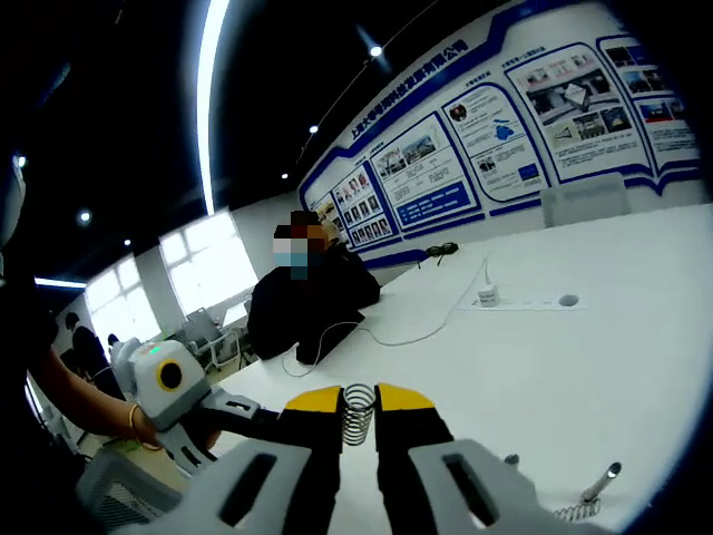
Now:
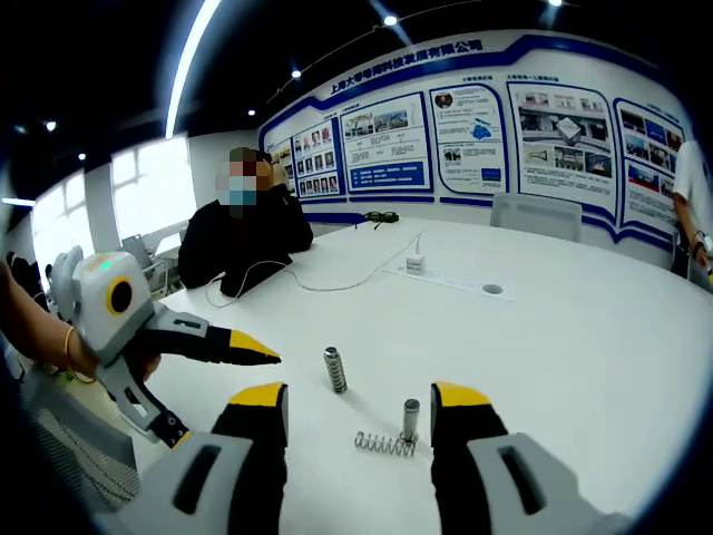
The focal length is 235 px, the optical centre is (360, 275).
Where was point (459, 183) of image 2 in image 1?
[503, 191]
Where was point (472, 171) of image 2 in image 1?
[510, 174]
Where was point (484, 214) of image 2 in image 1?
[535, 215]
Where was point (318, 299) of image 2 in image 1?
[399, 354]
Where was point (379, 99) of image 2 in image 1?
[400, 132]
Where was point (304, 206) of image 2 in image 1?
[362, 255]
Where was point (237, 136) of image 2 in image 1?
[278, 201]
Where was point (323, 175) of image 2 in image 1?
[372, 220]
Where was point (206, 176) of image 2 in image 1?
[258, 243]
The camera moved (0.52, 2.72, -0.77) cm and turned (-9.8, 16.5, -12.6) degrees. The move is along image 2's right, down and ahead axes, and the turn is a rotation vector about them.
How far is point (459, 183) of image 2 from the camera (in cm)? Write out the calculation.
Same point in image 1: (503, 191)
Lens distortion: too large to triangulate
Depth ≈ 192.9 cm
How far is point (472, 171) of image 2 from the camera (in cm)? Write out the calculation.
Same point in image 1: (510, 174)
Lens distortion: too large to triangulate
Depth ≈ 179.0 cm
